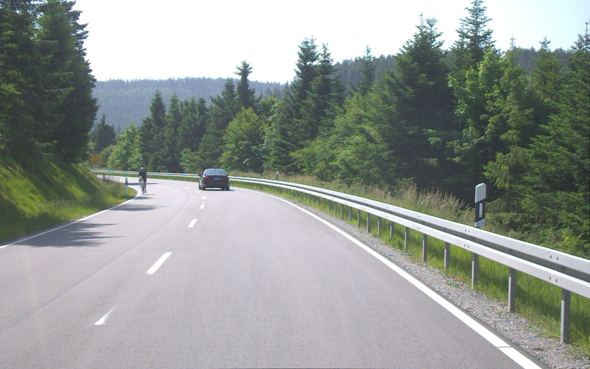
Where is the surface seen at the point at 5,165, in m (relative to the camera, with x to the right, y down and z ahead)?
(-10.66, -0.57, 39.07)

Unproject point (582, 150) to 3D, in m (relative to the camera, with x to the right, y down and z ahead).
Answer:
(10.39, -1.07, 37.74)

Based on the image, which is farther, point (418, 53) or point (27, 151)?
point (418, 53)

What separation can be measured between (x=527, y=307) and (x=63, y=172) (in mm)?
41679

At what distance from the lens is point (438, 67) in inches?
2033

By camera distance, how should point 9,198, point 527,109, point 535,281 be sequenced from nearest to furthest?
point 535,281
point 9,198
point 527,109

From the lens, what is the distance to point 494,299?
12.7 metres

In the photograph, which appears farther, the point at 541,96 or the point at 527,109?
the point at 541,96

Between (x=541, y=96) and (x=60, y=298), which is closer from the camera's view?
(x=60, y=298)

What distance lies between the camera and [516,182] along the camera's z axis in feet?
146

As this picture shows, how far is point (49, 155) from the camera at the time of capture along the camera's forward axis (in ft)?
167

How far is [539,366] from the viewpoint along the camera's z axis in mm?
8125

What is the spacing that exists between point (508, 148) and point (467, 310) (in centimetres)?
3885

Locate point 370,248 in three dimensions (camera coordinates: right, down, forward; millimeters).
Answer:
(1440, 1256, 19626)

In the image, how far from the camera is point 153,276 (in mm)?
14768

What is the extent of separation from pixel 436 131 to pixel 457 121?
136 cm

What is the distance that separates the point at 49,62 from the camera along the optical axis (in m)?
50.4

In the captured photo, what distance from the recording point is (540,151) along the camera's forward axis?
4404 centimetres

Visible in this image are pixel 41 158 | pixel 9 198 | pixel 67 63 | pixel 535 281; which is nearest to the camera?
pixel 535 281

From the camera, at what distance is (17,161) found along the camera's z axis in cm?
4272

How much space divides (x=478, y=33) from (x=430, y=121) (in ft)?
31.5

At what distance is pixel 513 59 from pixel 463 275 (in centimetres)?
3695

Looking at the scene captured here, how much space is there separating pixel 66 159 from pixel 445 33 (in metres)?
21.9
